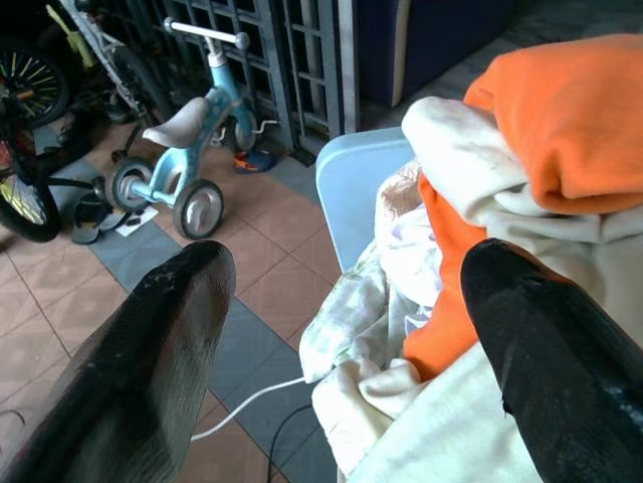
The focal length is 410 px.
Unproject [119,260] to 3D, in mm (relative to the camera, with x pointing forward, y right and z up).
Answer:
(1118, -566, -59)

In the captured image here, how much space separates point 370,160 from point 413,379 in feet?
0.708

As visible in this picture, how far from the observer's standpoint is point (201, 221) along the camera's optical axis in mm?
1095

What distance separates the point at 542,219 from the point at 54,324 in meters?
1.156

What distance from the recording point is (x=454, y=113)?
0.200 m

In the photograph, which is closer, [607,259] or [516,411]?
[516,411]

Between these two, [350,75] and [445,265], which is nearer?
[445,265]

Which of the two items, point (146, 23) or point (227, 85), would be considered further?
point (146, 23)

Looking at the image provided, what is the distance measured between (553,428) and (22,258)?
141.0 cm

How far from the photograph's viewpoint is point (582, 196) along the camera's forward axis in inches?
5.44

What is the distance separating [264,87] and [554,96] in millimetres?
1273

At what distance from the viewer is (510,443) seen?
5.81 inches

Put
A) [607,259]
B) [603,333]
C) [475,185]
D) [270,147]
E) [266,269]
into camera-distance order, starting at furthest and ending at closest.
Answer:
1. [270,147]
2. [266,269]
3. [475,185]
4. [607,259]
5. [603,333]

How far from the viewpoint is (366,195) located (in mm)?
380

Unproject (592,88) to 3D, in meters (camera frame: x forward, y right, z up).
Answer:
(0.133, 0.087, 0.049)

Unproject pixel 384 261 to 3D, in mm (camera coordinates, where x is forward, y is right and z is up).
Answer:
(281, 40, -15)

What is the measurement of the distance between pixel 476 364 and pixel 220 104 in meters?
1.171

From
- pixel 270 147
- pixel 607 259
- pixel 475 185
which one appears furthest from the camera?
pixel 270 147

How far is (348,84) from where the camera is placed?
3.924ft

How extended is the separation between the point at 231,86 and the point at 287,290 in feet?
2.061

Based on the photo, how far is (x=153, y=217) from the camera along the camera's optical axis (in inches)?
47.60

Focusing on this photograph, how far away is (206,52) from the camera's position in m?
1.292

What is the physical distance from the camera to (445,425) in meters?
0.162
